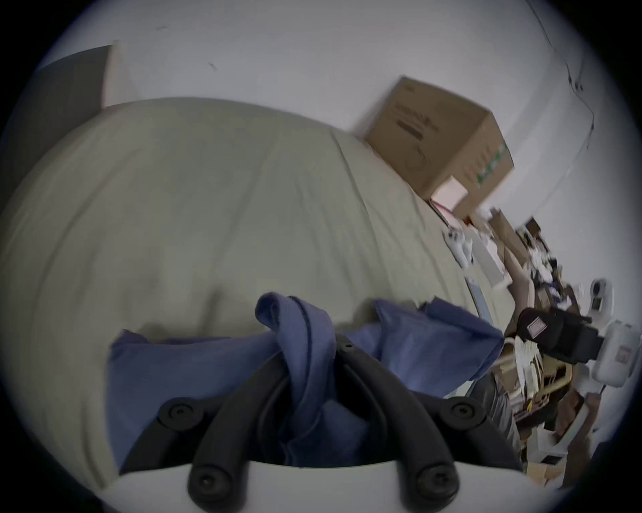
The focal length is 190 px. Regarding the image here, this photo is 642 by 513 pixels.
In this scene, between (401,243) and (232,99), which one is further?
(232,99)

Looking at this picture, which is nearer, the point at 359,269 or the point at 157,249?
the point at 157,249

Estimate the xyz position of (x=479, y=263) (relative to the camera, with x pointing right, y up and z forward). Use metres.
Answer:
(0.622, -0.027, 0.585)

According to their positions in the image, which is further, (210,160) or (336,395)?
(210,160)

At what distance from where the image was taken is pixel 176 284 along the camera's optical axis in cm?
14.5

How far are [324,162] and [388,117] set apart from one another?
736 millimetres

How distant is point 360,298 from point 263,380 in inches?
6.96

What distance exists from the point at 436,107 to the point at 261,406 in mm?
1031

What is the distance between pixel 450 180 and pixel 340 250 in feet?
2.28

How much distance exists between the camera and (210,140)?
12.70 inches

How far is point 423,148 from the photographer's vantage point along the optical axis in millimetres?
669

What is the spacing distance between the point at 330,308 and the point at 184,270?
156mm

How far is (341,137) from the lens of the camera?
0.77 metres

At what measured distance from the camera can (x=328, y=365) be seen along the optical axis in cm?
8.3

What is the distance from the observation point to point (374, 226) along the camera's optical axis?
1.144ft

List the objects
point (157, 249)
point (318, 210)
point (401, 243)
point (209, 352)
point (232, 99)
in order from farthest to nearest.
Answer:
point (232, 99)
point (401, 243)
point (318, 210)
point (157, 249)
point (209, 352)

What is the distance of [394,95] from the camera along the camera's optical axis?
769mm

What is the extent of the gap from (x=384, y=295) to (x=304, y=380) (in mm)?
199

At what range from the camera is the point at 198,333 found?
0.13 meters

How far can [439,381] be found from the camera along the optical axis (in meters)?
0.15

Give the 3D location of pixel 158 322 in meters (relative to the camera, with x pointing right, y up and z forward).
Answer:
(-0.137, -0.055, 0.117)

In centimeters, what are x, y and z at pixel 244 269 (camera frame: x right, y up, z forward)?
(-7.8, -1.3, 18.8)

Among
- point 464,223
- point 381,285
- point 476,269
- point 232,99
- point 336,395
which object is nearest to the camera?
point 336,395
